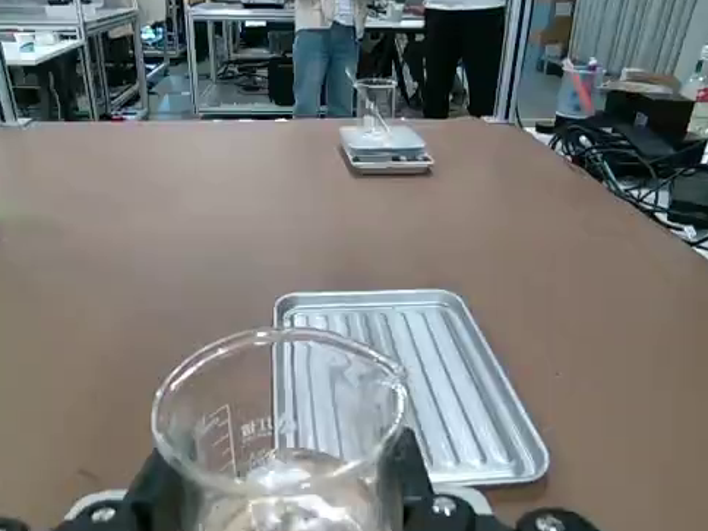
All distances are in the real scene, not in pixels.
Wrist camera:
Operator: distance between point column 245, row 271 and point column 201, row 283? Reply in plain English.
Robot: Close to 2.2 inches.
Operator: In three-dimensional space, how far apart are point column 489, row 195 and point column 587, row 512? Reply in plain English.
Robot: I get 23.8 inches.
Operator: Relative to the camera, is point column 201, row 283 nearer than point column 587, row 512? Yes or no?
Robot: No.
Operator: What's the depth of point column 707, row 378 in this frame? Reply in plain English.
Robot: 20.8 inches, roughly.
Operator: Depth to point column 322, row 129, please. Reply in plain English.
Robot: That's 49.0 inches.
